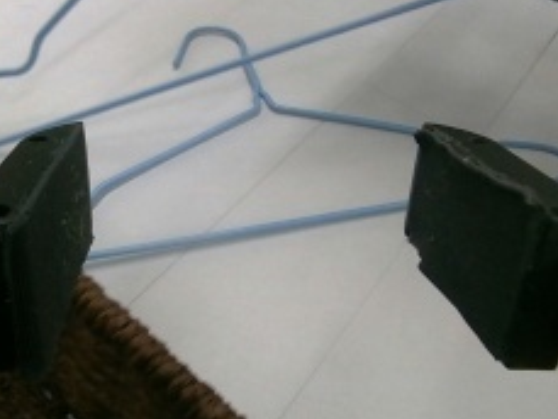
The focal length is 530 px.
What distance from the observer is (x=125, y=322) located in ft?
0.442

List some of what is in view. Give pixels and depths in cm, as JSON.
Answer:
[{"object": "basket", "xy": [164, 400], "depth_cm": 13.3}]

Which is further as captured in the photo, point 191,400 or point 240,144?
point 240,144

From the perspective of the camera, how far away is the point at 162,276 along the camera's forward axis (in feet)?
0.904

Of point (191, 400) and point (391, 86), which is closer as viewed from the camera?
point (191, 400)

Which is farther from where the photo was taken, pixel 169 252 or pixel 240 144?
pixel 240 144

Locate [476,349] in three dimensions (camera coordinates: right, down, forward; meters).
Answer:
(0.100, 0.072, 0.286)

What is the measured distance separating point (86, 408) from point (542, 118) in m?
0.380

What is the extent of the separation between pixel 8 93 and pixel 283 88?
19.2cm

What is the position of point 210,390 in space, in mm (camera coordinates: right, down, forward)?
(-17, 44, 127)

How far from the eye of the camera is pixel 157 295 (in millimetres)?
269

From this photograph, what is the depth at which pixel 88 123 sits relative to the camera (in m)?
0.334

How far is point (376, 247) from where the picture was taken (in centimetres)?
31.5

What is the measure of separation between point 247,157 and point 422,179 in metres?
0.236

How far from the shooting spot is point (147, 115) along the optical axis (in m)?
0.348

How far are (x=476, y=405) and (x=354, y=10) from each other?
1.109 ft

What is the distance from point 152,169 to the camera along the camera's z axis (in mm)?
320

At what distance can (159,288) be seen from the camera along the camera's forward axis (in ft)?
0.891
